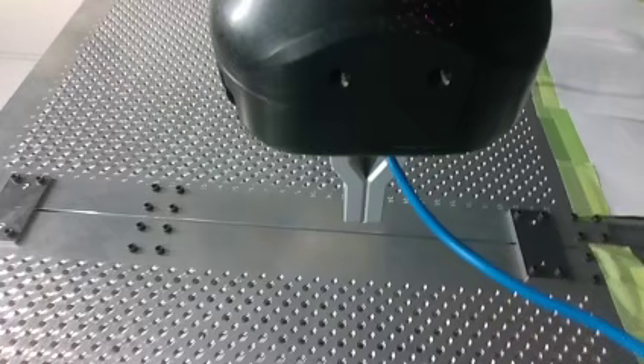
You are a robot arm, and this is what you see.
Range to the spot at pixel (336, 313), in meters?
Around 0.486 m

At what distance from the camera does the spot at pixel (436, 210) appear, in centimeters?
Around 58.3 cm

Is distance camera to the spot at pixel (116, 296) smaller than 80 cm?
Yes

